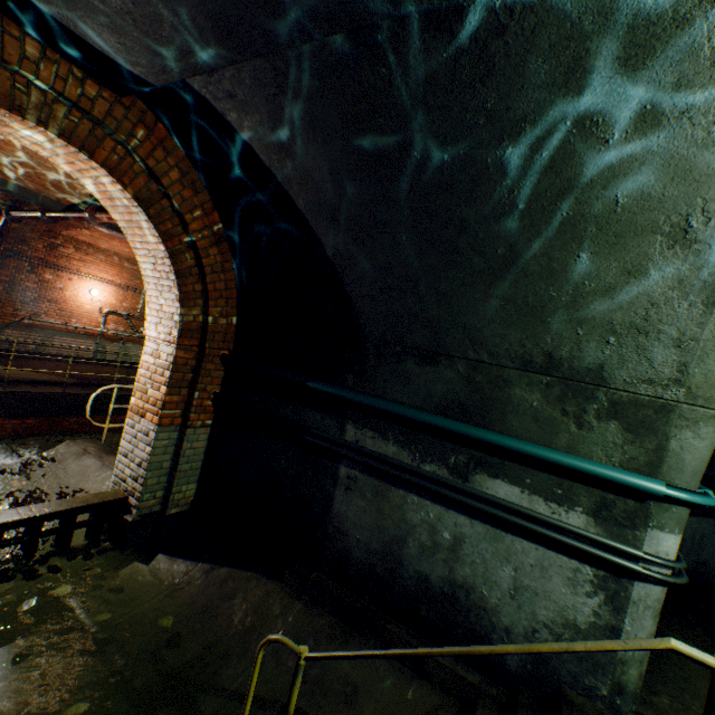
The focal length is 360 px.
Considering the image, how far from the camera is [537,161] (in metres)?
2.25

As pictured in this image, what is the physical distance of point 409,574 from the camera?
3.32 m

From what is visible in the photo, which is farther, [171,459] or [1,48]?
[171,459]

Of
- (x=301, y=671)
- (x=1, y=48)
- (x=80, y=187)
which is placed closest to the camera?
(x=301, y=671)

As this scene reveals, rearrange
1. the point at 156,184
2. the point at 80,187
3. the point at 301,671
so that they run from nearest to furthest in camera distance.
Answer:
1. the point at 301,671
2. the point at 156,184
3. the point at 80,187

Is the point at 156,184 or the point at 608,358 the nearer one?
the point at 608,358

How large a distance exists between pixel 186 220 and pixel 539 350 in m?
3.74

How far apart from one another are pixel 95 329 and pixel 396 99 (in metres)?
13.5

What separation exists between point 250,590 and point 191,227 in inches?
155

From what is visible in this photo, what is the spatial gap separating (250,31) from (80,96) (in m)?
1.81

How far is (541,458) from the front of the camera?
2.78 m

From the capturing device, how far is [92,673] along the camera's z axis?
2928 mm

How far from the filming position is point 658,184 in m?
2.05

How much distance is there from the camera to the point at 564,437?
2.81 metres

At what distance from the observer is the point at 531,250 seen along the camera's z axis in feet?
8.60

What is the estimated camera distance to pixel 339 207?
3.24 metres

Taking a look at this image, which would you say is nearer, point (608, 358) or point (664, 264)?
point (664, 264)

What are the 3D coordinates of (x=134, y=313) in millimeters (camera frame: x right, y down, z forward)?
(-8290, -1641, 13297)

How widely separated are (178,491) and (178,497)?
0.09 metres

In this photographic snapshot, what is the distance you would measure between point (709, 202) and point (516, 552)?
270 centimetres

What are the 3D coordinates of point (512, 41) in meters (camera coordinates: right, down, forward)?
(0.80, -1.62, 1.84)

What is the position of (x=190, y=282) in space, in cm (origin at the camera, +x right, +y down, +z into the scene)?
(-196, -88, 419)

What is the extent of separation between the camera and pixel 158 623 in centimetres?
335
